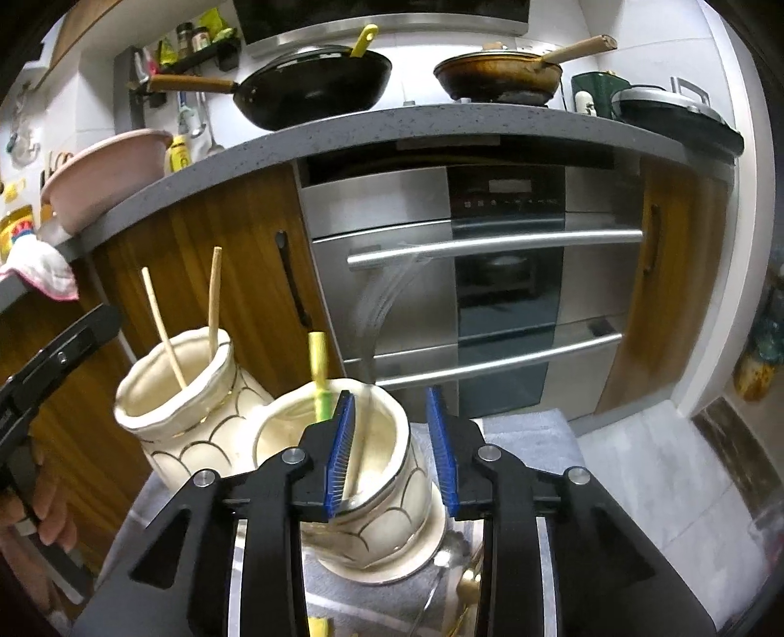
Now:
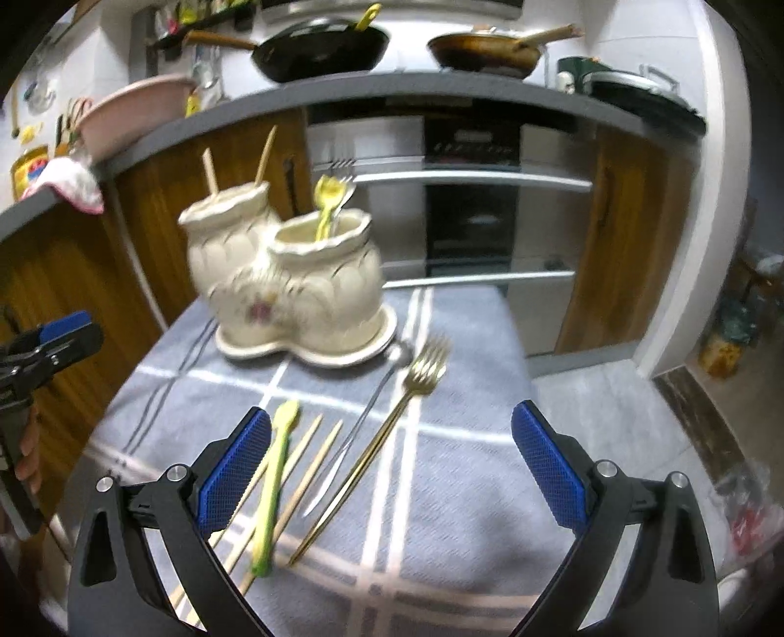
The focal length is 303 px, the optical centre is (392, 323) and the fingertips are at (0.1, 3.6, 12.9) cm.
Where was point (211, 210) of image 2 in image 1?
[152, 420]
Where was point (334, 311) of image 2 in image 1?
[367, 558]
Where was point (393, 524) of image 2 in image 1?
out of view
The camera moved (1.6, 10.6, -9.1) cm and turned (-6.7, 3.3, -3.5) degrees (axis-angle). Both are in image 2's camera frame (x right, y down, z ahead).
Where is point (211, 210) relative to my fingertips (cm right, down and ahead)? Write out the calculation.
Match in image 1: (152, 420)
Lens distortion: too large to triangulate
Depth ≈ 18.3 cm
Right of the camera ≈ -13.3 cm
Down from the camera ≈ -8.3 cm
Offset = (right, down, depth) - fingertips = (-13.3, -8.3, 18.3) - (0.1, 3.6, 12.9) = (-13.4, -11.9, 5.4) cm
Between the fingers? no
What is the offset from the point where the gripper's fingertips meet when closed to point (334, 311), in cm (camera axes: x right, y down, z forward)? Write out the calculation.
Match in image 1: (367, 558)
Lens distortion: too large to triangulate
Depth ≈ 21.5 cm
Right of the camera = (x - centre x) × depth / focal length = (334 - 392) × 21.5 / 303 = -4.1 cm
Down from the camera = (y - centre y) × depth / focal length = (311 - 323) × 21.5 / 303 = -0.9 cm
Offset = (right, down, depth) - fingertips = (-4.1, -0.9, 21.5) - (0.1, 3.6, 12.9) = (-4.2, -4.5, 8.6) cm
Between the fingers? no
